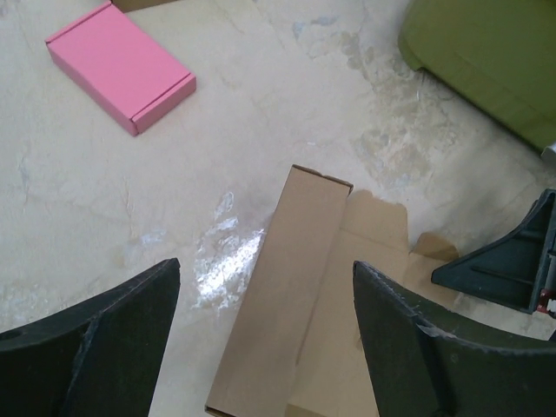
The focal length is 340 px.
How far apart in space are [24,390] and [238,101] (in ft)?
1.157

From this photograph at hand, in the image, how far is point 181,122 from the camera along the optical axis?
35.8 centimetres

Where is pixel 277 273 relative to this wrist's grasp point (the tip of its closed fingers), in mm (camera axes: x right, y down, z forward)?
(4, 19, 91)

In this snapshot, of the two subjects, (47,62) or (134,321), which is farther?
(47,62)

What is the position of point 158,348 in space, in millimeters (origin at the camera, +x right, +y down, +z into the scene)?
(-45, 50, 121)

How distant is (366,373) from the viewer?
310mm

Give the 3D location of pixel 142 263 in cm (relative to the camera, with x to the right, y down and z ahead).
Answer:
(-13.0, 4.8, 31.0)

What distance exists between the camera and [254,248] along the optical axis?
1.089ft

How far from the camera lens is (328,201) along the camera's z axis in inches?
10.14

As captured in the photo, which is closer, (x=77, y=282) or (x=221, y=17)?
(x=77, y=282)

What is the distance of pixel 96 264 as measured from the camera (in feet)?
0.997

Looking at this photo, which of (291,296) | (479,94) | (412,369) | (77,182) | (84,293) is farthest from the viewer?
(479,94)

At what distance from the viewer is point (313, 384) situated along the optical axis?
303 mm

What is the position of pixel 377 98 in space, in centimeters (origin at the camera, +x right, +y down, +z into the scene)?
(11.4, -13.7, 40.9)

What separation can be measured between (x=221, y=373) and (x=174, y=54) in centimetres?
33.7

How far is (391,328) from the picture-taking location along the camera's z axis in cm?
9.7

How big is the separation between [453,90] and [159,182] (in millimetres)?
378

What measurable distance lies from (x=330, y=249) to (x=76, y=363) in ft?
0.629

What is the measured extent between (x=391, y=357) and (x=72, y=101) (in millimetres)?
384

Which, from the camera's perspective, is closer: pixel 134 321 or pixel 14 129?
pixel 134 321

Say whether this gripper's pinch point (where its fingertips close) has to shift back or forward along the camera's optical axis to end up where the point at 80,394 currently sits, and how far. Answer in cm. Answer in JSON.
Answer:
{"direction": "back", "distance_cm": 7.3}

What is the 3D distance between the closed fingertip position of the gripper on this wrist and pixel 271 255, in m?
0.094

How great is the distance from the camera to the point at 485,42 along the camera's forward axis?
339 millimetres

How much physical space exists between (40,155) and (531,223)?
0.443 meters

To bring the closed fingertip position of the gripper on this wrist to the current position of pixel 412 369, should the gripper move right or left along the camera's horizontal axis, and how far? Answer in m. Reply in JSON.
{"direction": "right", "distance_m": 0.040}

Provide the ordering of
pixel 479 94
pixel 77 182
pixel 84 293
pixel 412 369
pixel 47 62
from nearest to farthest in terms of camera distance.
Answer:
pixel 412 369, pixel 84 293, pixel 77 182, pixel 47 62, pixel 479 94

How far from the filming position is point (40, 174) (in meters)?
0.318
